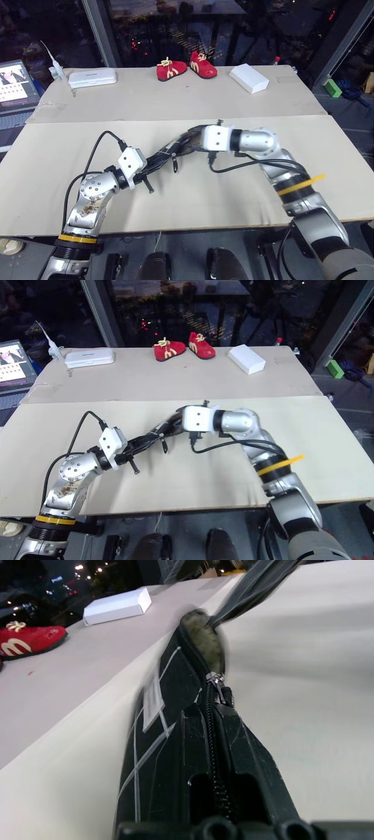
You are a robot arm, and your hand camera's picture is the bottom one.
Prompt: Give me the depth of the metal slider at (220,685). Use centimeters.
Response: 10.6 centimeters

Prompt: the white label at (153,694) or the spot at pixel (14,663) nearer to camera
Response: The white label at (153,694)

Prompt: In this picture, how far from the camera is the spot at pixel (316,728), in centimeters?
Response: 18.0 centimeters

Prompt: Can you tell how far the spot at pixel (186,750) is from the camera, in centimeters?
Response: 6.6 centimeters

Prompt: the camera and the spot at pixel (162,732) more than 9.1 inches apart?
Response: No

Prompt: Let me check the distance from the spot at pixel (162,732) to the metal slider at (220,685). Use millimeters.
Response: 39 millimeters

